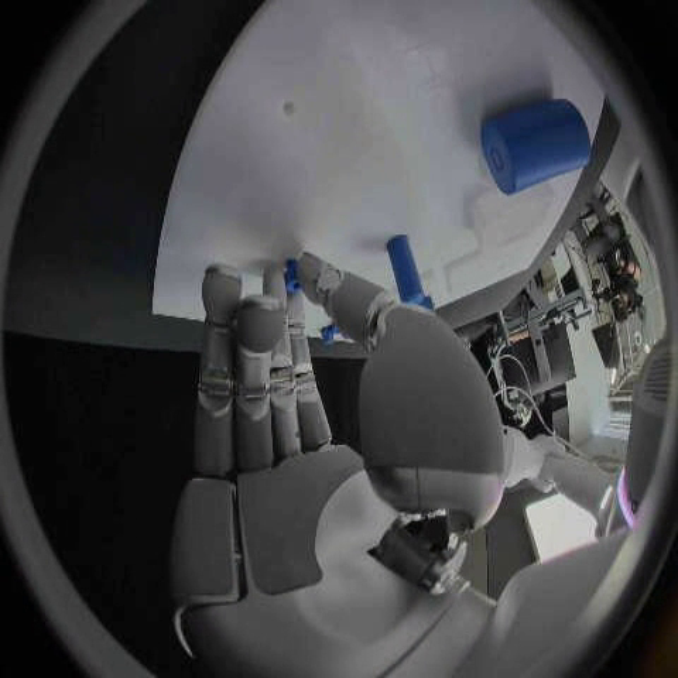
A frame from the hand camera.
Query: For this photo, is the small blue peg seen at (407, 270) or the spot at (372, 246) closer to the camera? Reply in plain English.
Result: The small blue peg seen at (407, 270) is nearer.
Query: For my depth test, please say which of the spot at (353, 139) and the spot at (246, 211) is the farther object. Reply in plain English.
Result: Farther: the spot at (246, 211)
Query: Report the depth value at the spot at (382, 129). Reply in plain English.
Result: Roughly 6.4 cm from the viewpoint.
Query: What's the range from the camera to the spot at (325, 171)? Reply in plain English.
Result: I'd say 8.0 cm.
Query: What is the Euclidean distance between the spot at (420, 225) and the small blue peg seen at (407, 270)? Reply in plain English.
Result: roughly 3.7 cm
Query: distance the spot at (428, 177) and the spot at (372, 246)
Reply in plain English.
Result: Approximately 6.1 cm.
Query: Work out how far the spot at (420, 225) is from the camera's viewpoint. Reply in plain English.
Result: The depth is 12.6 cm.
